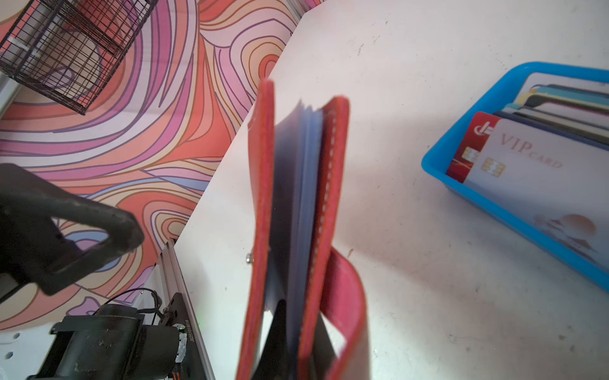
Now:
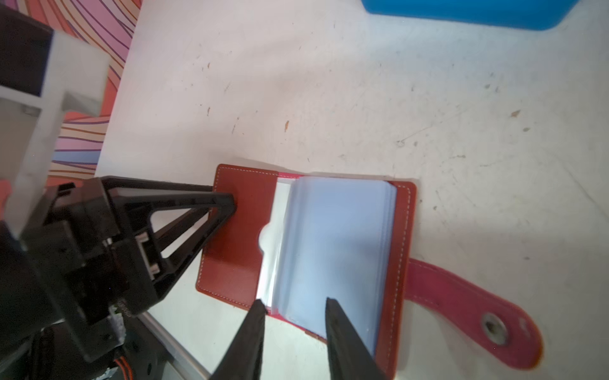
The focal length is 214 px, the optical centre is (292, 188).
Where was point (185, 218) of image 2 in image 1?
hidden
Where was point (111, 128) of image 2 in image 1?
[219, 170]
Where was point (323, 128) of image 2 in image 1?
[381, 275]
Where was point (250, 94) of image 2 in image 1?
hidden
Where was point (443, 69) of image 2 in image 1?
[514, 288]
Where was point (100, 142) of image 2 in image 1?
[208, 176]
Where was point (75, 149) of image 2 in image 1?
[192, 178]
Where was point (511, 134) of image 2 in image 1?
out of view
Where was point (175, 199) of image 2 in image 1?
moved
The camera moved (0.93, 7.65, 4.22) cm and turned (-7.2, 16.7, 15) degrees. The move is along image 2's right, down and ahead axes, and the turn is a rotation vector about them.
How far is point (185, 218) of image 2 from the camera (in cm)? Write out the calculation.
Match in image 1: hidden, so can't triangulate
Depth by eye ≈ 18.3 cm
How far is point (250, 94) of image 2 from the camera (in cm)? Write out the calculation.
Match in image 1: hidden, so can't triangulate
Depth by eye ≈ 22.3 cm
